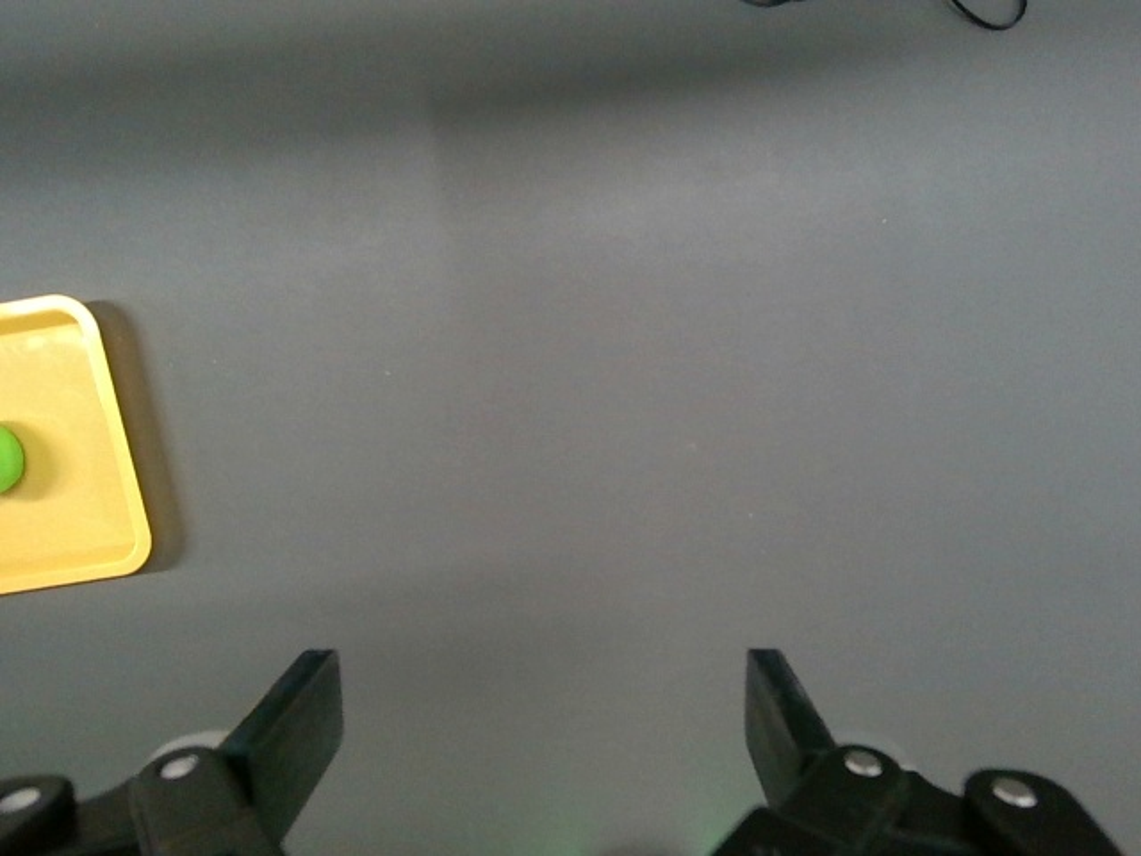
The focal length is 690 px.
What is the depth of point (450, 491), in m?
0.664
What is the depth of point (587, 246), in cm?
62.5
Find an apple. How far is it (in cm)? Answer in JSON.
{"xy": [9, 460], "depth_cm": 64.0}
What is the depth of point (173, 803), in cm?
9.9
